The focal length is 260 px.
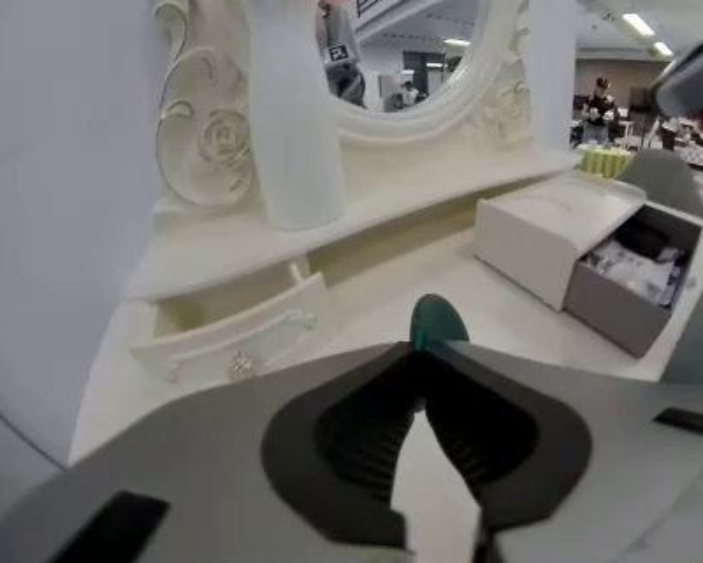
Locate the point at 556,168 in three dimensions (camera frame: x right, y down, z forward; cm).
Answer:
(35.7, -18.4, 34.7)

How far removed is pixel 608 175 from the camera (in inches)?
65.86

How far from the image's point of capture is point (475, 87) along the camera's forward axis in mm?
340

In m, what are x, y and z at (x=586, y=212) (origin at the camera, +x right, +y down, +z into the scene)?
(0.288, -0.071, 0.242)

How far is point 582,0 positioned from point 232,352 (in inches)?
190.83

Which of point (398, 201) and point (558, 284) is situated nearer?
point (558, 284)

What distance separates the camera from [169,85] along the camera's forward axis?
229mm

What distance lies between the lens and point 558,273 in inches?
8.49

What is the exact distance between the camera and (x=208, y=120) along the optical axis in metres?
0.262

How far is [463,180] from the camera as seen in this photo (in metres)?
0.342

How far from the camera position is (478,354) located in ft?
0.323

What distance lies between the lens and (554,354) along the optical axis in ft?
0.674

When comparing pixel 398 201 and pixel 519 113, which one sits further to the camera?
pixel 519 113

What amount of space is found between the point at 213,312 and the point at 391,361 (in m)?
0.234

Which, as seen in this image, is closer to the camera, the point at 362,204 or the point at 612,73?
the point at 362,204

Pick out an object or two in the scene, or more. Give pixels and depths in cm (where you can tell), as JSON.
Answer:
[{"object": "box drawer", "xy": [619, 310], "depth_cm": 16.8}, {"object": "small drawer", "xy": [225, 331], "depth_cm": 21.2}, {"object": "dark makeup stick", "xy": [436, 321]}]

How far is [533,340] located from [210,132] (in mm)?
413

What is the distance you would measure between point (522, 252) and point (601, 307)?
100 mm
